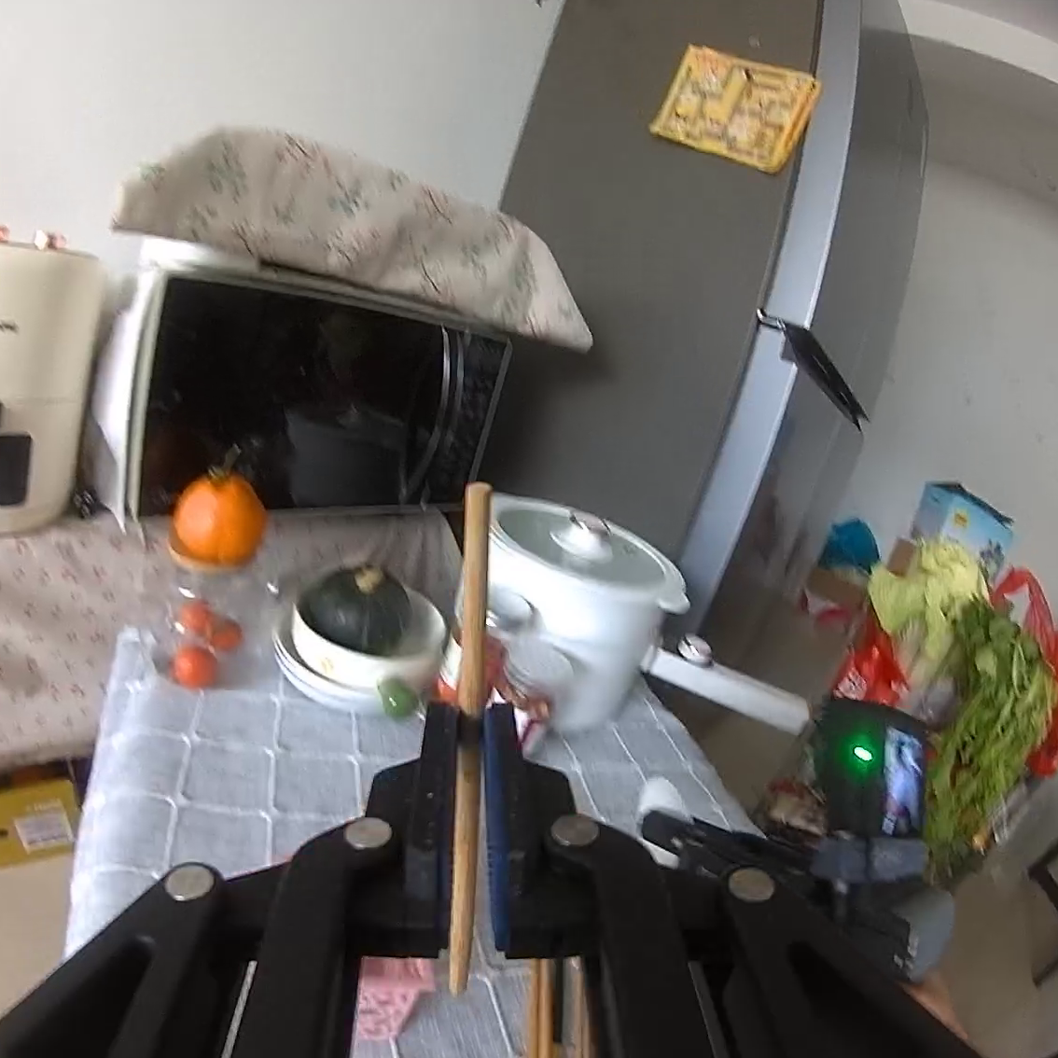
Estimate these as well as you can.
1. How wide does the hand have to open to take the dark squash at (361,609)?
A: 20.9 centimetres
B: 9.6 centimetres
B
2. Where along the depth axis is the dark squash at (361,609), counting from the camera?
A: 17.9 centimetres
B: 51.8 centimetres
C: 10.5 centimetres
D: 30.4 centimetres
B
